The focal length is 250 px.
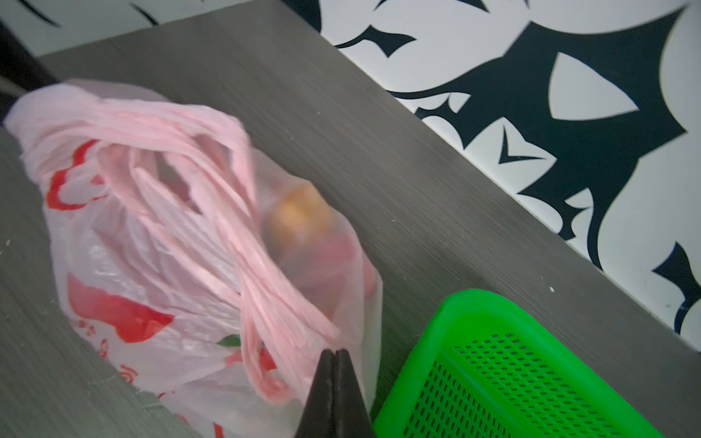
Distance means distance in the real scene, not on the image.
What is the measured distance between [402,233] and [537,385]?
7.71 inches

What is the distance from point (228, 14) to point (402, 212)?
0.466m

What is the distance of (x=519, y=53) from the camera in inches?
14.08

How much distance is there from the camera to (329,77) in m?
0.451

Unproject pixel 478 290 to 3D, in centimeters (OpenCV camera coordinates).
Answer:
(12.3, 5.7, 21.5)

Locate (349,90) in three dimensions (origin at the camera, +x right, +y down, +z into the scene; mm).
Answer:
(20, -223, 449)

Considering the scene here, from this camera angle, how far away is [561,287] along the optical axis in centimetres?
37.6

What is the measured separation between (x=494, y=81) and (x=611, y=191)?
0.244 m

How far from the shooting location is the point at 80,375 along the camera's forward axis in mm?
202

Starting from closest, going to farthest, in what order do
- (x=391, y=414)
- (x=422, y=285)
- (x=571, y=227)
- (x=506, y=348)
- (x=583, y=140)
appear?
(x=391, y=414), (x=506, y=348), (x=422, y=285), (x=583, y=140), (x=571, y=227)

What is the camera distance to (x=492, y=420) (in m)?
0.262

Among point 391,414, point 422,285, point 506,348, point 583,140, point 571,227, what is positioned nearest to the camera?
point 391,414

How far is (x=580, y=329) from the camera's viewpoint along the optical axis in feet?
1.153

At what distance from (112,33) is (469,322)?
0.626 meters

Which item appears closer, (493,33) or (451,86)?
(493,33)

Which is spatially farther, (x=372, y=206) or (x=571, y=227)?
(x=571, y=227)

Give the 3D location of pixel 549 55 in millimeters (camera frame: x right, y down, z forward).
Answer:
(294, -215, 341)

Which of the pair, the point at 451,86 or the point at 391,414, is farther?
the point at 451,86

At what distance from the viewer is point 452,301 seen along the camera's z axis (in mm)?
205

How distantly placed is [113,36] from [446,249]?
601mm

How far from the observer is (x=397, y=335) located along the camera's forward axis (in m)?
0.278

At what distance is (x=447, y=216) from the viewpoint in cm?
37.7

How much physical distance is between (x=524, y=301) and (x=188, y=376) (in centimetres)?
40.7
